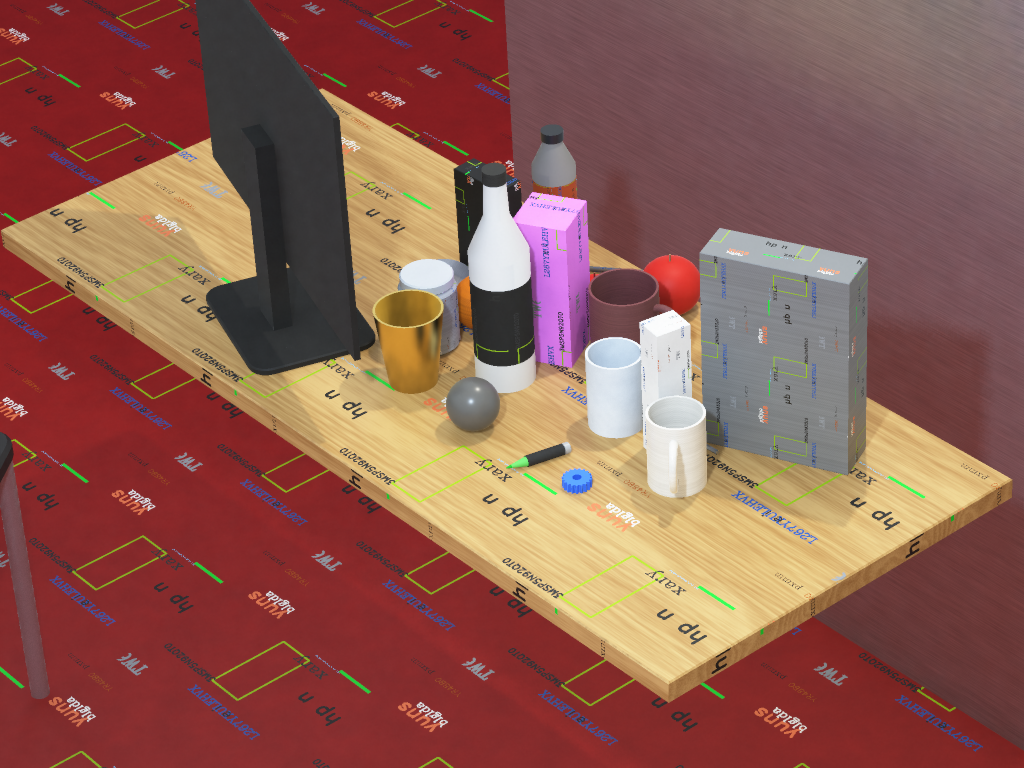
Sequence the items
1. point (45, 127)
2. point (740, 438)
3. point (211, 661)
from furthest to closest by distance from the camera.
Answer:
1. point (45, 127)
2. point (211, 661)
3. point (740, 438)

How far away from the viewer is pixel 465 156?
20.607 ft

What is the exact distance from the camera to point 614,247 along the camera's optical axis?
511.3 centimetres

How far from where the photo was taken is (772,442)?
13.339ft

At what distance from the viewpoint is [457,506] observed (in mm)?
4029

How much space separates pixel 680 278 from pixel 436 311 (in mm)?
321

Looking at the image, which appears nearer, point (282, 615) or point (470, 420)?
point (470, 420)

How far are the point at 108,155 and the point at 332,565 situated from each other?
1.383m

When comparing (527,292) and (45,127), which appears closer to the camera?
(527,292)

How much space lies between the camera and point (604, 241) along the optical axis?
512.8 cm

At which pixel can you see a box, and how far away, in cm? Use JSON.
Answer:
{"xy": [558, 275], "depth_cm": 418.8}

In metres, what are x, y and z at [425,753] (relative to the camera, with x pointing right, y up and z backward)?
(-0.124, -0.531, -4.879)

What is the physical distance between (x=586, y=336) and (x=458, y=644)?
3.038 ft

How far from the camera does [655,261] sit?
4.327 m

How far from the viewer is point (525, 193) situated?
206.44 inches

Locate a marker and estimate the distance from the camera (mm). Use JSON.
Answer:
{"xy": [542, 455], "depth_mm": 4086}

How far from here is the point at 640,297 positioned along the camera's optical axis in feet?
14.029

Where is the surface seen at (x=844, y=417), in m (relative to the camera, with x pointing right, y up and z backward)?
(0.392, -0.039, -3.997)

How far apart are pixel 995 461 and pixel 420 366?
879mm
